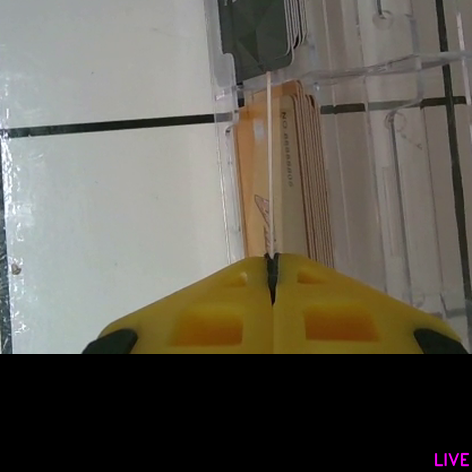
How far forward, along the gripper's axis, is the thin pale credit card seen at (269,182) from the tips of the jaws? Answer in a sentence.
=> To be level with the thin pale credit card seen at (269,182), the gripper must still advance 51mm.
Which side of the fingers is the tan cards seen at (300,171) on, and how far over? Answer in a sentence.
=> Laterally, the tan cards seen at (300,171) lie away from the gripper tips by 9mm to the right.
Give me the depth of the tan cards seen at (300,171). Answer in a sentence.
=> The camera depth at the tan cards seen at (300,171) is 140mm.
